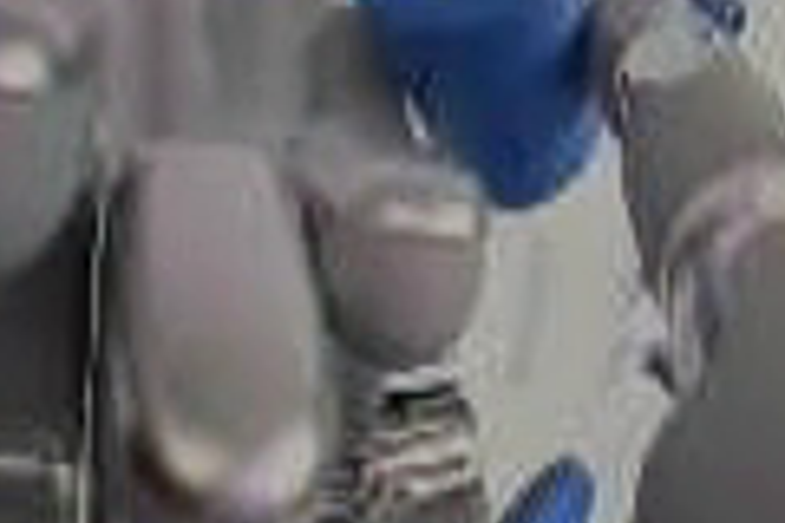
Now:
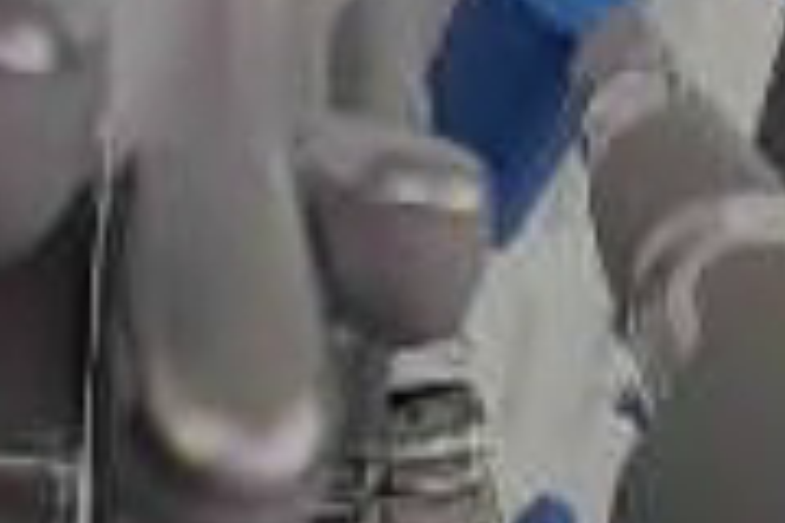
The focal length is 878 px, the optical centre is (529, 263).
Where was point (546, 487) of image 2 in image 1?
[563, 451]
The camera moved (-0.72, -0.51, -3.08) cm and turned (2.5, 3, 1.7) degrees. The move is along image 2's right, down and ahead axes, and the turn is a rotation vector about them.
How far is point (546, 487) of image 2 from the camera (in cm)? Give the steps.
Match in image 1: (563, 451)
Lens distortion: too large to triangulate
Depth ≈ 35.2 cm
